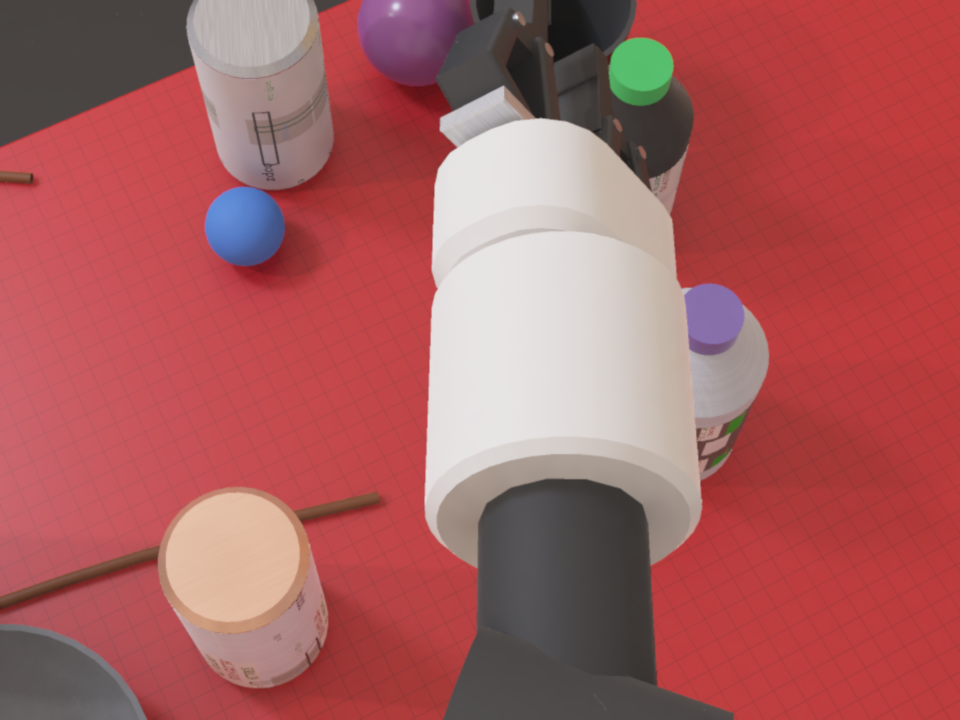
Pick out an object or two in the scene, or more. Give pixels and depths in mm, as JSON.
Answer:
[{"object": "can", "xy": [245, 586], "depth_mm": 704}]

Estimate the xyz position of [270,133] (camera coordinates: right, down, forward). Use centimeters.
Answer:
(-11.0, -11.9, 85.8)

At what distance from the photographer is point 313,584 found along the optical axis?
73.6cm

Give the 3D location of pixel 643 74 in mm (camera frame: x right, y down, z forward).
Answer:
(78, -136, 781)

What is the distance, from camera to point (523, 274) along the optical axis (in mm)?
426

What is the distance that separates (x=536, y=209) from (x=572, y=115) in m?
0.100

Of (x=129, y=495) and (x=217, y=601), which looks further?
(x=129, y=495)

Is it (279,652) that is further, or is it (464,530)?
(279,652)

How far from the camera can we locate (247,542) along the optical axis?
0.711 m

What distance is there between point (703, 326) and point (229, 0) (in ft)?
0.964

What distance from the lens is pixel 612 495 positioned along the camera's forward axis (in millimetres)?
404

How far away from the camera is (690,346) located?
74.0cm

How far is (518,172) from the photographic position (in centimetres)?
44.3

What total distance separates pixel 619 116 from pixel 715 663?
27.6 cm

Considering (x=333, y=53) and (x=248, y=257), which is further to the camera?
(x=333, y=53)

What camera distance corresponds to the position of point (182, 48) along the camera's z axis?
190.9 cm

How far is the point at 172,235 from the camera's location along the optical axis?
906mm

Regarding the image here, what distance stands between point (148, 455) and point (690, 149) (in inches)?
13.70
